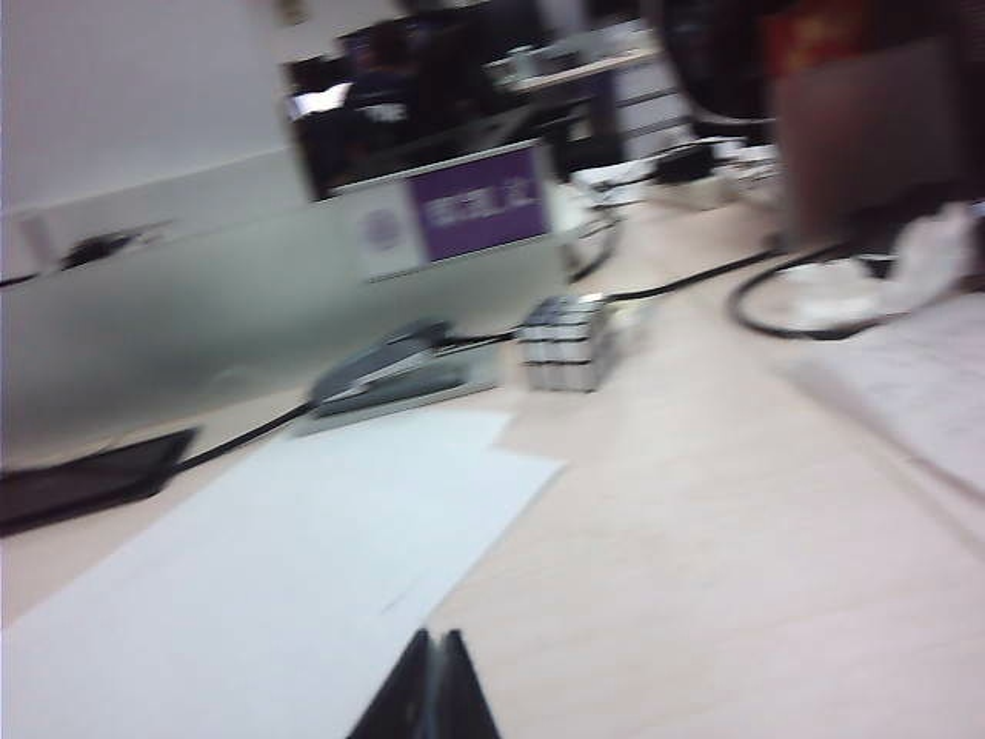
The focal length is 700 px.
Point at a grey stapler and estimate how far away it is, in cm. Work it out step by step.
Location: (408, 370)
Endpoints: (313, 389), (491, 345)
Apparent size = sqrt((491 - 313)**2 + (389 - 345)**2) = 183 px
Actual size ~ 16.7 cm
Depth = focal length * actual size / apparent size = 700 * 16.7 / 183 = 63.9 cm
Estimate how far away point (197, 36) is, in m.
0.687
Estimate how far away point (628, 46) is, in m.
3.757
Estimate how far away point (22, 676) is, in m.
0.397
